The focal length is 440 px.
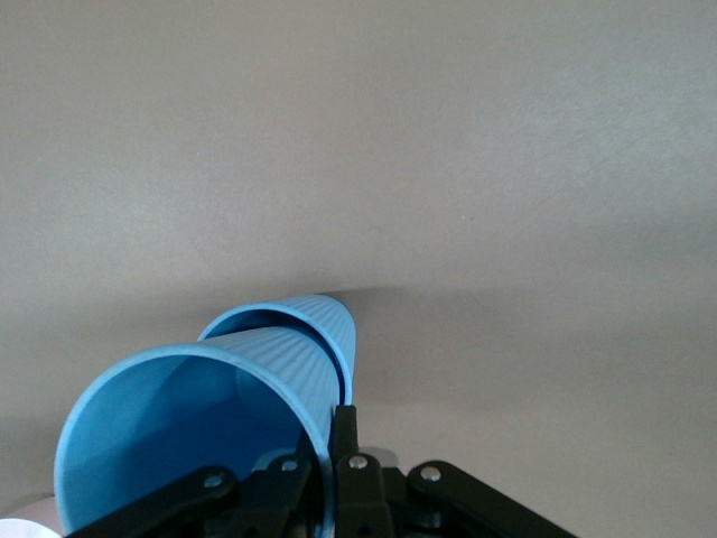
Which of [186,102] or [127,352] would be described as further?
[127,352]

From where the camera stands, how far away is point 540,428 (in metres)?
0.298

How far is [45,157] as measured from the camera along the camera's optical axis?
0.329 m

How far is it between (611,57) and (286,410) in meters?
0.280

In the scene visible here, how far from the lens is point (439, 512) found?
0.100 metres

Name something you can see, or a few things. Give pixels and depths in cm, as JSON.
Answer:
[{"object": "held cup", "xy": [191, 438], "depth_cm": 18.3}]

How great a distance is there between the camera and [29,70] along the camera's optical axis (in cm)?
32.1

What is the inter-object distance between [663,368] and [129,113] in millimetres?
409

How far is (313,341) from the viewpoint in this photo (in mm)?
215

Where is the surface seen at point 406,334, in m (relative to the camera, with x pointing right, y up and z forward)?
(0.031, -0.045, 0.304)

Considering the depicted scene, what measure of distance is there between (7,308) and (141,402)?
286 millimetres

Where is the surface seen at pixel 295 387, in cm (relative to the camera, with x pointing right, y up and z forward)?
(-2.0, -3.5, 13.0)

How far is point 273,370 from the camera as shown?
129mm

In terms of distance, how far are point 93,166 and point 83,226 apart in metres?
0.047

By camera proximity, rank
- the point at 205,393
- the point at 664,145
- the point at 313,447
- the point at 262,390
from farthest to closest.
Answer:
the point at 664,145 → the point at 262,390 → the point at 205,393 → the point at 313,447

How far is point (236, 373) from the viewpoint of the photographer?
22.2 centimetres

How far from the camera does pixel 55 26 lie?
313mm

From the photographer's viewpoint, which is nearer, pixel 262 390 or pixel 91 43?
pixel 262 390
